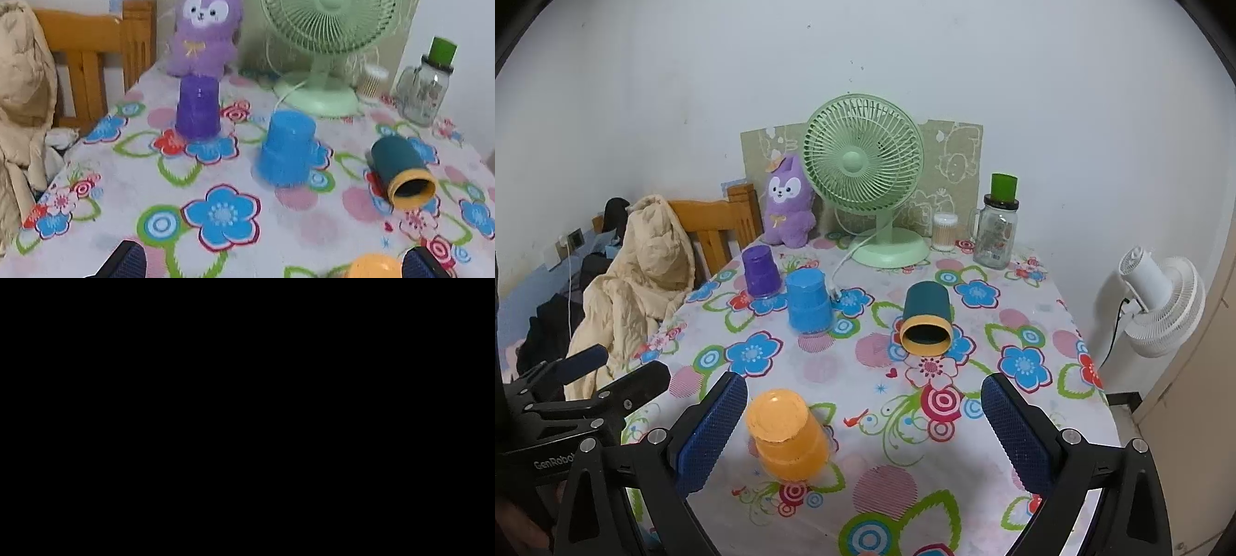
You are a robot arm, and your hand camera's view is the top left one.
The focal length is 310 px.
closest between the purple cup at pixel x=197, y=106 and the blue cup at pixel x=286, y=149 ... blue cup
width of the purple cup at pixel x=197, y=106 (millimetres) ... 58
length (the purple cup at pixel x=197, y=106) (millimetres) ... 91
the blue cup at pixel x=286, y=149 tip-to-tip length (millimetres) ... 92
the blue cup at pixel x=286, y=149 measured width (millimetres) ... 59
